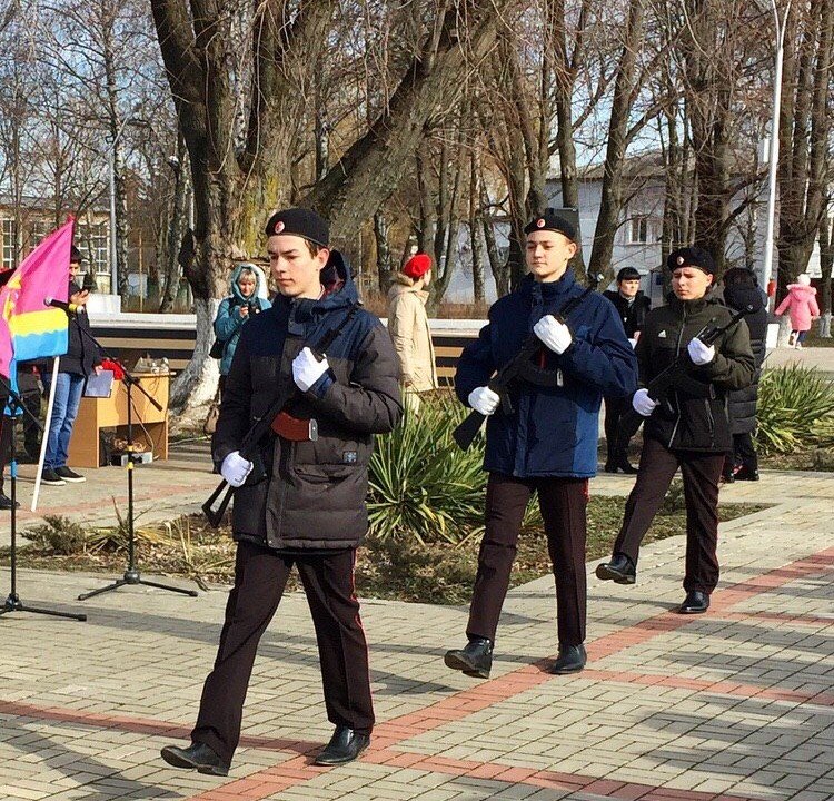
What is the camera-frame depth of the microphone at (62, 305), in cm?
782.8
